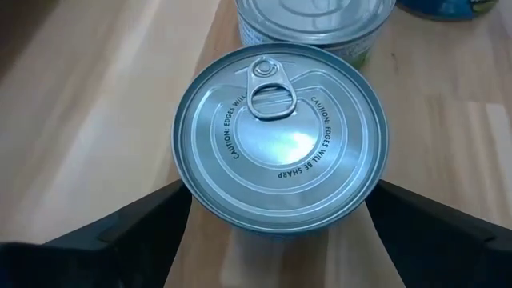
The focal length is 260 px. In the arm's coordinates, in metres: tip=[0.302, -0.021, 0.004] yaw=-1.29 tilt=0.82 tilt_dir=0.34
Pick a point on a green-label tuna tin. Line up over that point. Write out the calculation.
Green-label tuna tin: at (280, 130)
Going straight down, the gripper lands at: (281, 191)
Error right in the picture ≈ 0.000 m
Error up in the picture ≈ 0.017 m
Picture right, in the arm's axes = (cos(yaw), sin(yaw)) = (cos(-1.29), sin(-1.29)) = (0.277, -0.961)
Picture up, in the arm's axes = (-sin(yaw), cos(yaw)) = (0.961, 0.277)
Move = error right × picture right + error up × picture up = 0.000 × (0.277, -0.961) + 0.017 × (0.961, 0.277) = (0.016, 0.005) m
New position = tip + move = (0.302, -0.021) + (0.016, 0.005) = (0.318, -0.016) m
Length of the move = √(0.016² + 0.005²) = 0.017 m
Already lined up (within 0.02 m)? 0.017 < 0.02, so yes
